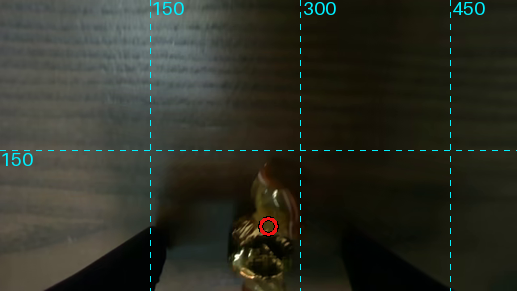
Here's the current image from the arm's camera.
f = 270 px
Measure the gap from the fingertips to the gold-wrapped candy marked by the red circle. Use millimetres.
~19 mm
